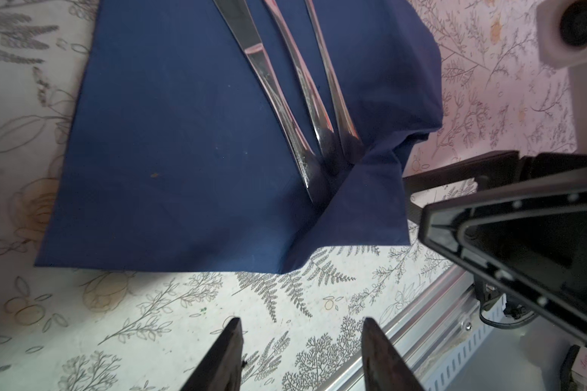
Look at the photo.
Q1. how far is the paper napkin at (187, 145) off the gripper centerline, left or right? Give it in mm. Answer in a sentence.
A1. The horizontal offset in the image from the tool tip to the paper napkin at (187, 145) is 55 mm left.

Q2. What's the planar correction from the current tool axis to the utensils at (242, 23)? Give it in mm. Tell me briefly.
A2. Move the gripper 30 mm left and 99 mm up.

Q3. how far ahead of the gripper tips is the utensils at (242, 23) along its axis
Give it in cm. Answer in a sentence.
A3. The forward distance from the fingertips along the gripper's pointing direction to the utensils at (242, 23) is 9 cm.

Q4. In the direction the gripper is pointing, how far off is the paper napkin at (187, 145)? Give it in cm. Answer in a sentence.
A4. Moving straight along its axis, the tool tip reaches the level of the paper napkin at (187, 145) after 6 cm.

